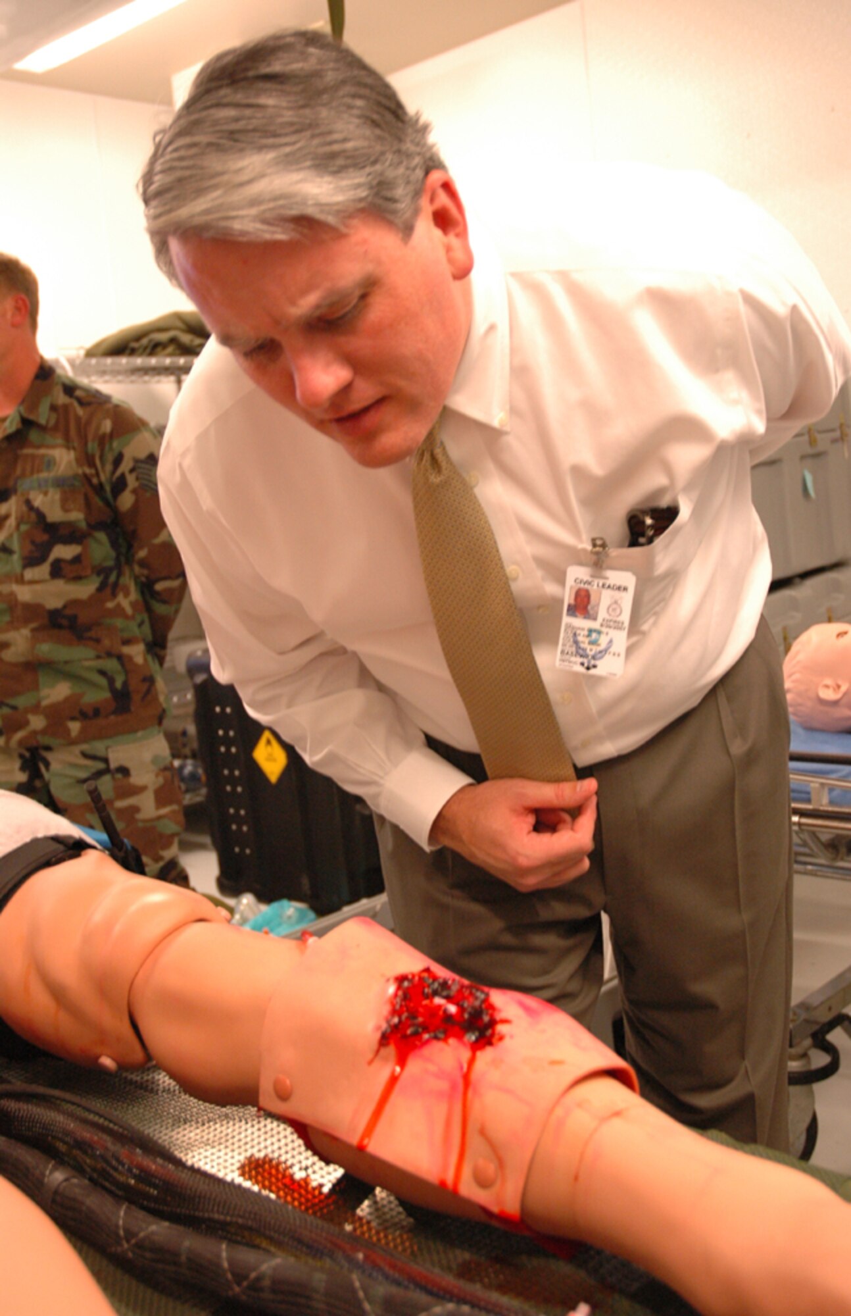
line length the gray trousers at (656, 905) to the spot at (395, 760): 0.3 m
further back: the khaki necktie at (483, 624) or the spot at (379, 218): the khaki necktie at (483, 624)
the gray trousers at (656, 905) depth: 1.6 m
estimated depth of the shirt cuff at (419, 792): 1.6 m
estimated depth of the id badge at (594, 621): 1.5 m
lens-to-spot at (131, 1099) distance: 1.3 m
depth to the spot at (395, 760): 1.6 m
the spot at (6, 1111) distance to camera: 1.3 m
